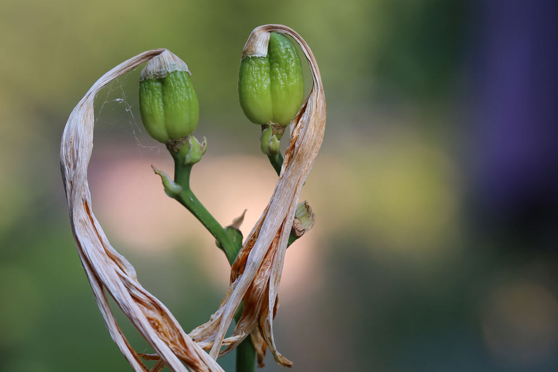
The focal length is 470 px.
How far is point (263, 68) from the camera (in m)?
0.114
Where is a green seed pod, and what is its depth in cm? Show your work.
Position in the image: (167, 98)
Endpoints: (163, 52), (172, 139)
Apparent size = sqrt((172 - 163)^2 + (139 - 52)^2) = 87 px
True size: about 2.1 cm
Distance from the camera = focal length * true size / apparent size = 470 * 2.1 / 87 = 11.3 cm
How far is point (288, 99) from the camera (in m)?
0.115
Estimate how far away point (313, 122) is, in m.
0.115
